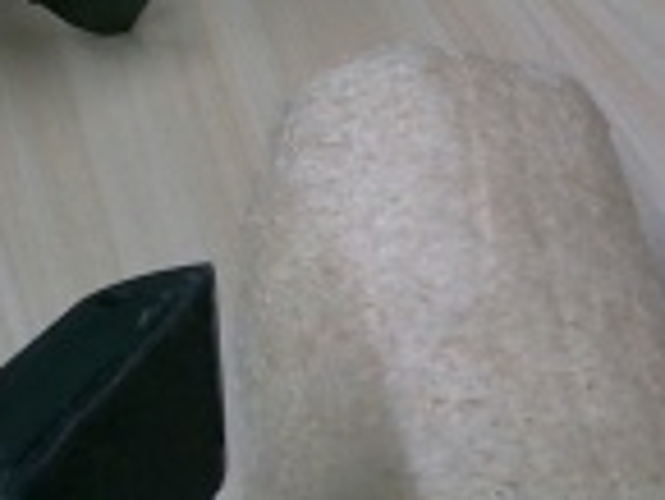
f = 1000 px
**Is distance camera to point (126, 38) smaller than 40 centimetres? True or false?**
true

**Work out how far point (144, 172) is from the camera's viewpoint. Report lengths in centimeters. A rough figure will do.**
about 22 centimetres

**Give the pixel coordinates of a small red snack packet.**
No small red snack packet in view, so I can't say.

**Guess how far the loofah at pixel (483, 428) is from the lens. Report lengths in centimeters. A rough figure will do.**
about 11 centimetres

